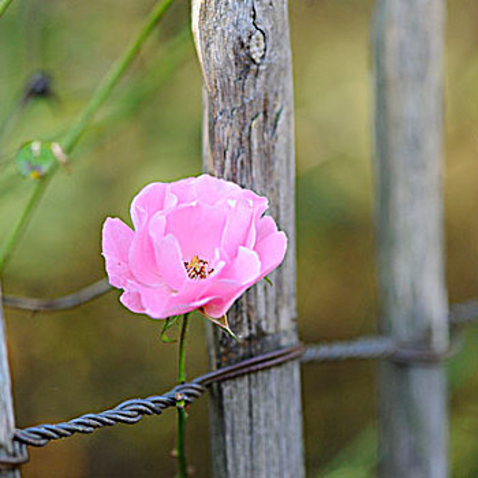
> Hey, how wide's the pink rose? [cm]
6.5 cm
